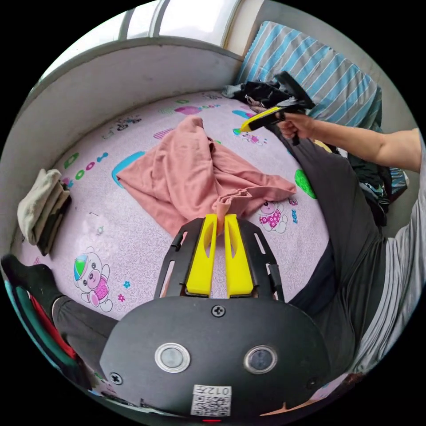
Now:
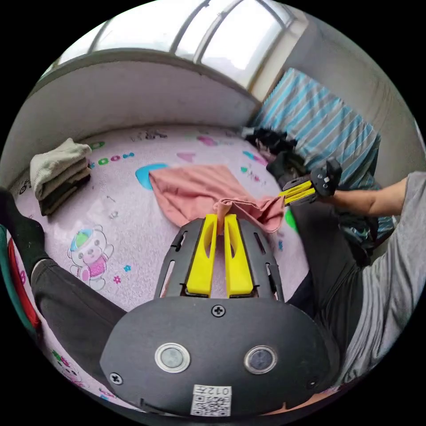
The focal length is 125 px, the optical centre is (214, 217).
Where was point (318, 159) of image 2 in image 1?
[320, 108]
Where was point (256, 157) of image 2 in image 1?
[249, 114]
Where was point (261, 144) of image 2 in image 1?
[252, 100]
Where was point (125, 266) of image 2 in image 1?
[124, 282]
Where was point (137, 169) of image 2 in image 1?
[113, 170]
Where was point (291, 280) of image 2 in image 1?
[309, 257]
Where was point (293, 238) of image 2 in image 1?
[308, 204]
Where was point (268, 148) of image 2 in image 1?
[261, 102]
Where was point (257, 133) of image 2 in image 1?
[245, 88]
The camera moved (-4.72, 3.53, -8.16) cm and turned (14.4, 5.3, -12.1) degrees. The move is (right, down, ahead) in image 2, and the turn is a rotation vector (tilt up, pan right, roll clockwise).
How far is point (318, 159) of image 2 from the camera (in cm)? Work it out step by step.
Same point in image 1: (320, 108)
Lens distortion: too large to triangulate
Estimated depth: about 101.4 cm
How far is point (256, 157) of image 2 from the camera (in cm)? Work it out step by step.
Same point in image 1: (249, 114)
Lens distortion: too large to triangulate
Estimated depth: about 97.5 cm
